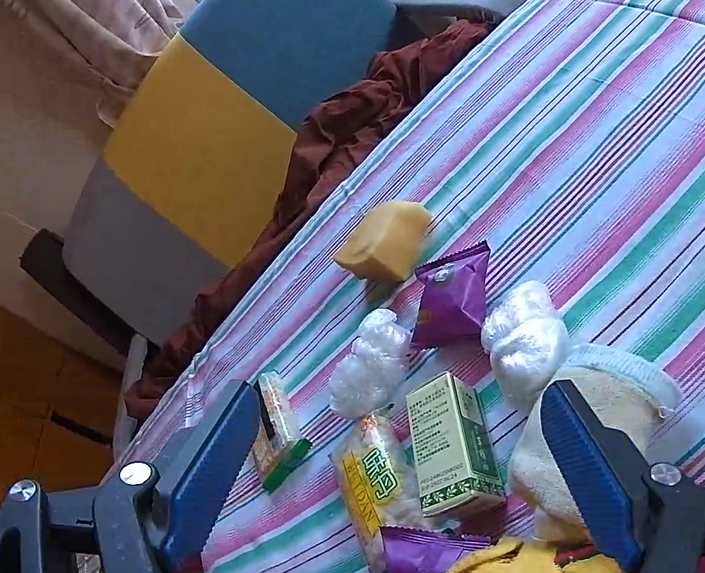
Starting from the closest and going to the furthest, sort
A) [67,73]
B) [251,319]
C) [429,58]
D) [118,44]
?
[251,319], [429,58], [118,44], [67,73]

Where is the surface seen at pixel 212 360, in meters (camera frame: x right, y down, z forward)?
(-0.185, 0.098, 0.546)

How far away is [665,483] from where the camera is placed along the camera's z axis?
2.43 inches

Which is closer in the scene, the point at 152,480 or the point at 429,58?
the point at 152,480

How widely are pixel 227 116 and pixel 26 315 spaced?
1.24 metres

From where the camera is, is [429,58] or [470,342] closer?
[470,342]

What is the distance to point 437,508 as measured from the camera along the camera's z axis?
17.9cm

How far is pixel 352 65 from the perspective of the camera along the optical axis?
0.88m

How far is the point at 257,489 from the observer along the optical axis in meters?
0.34

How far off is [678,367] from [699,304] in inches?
1.28

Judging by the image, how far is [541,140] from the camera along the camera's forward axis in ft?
0.95

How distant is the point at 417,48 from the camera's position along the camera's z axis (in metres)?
0.62

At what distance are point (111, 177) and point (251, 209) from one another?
406 millimetres

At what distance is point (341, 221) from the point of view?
18.19 inches

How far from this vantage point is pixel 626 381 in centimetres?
13.5

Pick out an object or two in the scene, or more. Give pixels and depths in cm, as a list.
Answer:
- white sock (614,393): 13.5 cm
- green box (455,450): 19.0 cm

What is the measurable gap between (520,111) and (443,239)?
0.13 m

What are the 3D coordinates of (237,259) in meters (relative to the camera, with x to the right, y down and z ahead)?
(-0.296, -0.066, 1.092)
